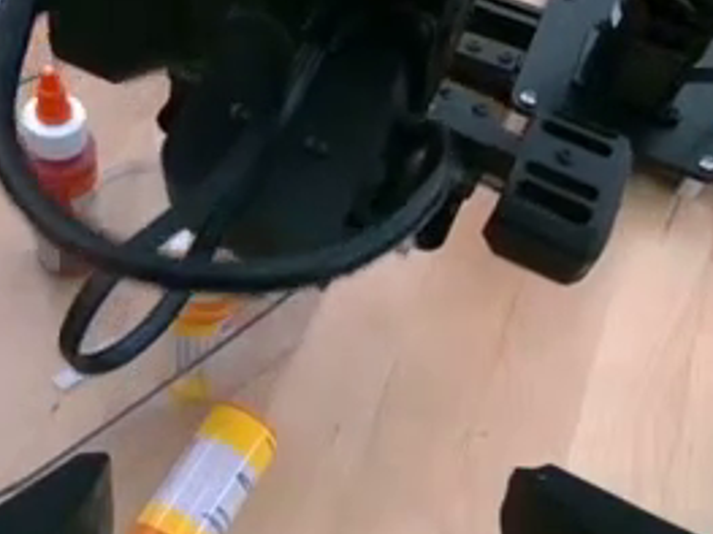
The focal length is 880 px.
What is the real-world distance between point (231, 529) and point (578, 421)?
0.598 feet

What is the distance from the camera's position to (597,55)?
546 millimetres

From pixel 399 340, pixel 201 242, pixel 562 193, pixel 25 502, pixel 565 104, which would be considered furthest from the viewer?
pixel 565 104

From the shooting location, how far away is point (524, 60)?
561mm

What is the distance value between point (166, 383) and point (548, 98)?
0.28m

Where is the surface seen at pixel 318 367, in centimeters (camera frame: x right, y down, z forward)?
(-2.0, 5.0, 43.9)

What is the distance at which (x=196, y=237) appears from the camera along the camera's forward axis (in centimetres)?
21.0

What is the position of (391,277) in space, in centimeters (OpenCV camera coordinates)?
(1.7, 0.6, 48.0)

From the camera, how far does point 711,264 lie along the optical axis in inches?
20.75

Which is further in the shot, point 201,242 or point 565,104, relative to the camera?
point 565,104

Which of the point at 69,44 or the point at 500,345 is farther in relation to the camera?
the point at 500,345

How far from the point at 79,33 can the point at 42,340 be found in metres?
0.28

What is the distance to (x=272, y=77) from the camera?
0.22 metres

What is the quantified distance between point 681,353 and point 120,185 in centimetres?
31.3

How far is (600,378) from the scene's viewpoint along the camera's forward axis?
46.9cm

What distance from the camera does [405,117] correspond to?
0.23m

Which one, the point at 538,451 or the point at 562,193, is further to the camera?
the point at 538,451

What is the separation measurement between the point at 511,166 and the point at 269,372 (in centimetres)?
19.7

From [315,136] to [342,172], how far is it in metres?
0.01

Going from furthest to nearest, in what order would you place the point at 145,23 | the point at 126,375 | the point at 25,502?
1. the point at 126,375
2. the point at 145,23
3. the point at 25,502

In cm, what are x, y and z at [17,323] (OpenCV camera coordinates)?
(-16.8, 2.8, 41.9)

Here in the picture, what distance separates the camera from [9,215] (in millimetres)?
456

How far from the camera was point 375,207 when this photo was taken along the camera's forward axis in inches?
8.69
